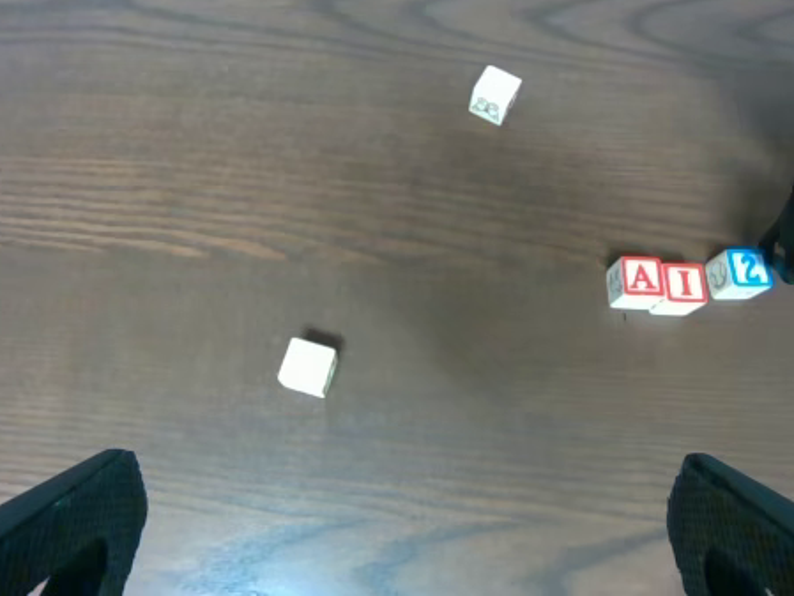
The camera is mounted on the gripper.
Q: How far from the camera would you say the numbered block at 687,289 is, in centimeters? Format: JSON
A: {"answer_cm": 40.7}
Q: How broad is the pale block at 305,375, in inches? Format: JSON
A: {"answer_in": 1.2}
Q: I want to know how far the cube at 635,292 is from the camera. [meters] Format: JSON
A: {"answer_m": 0.405}
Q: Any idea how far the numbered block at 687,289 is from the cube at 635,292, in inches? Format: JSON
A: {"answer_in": 1.5}
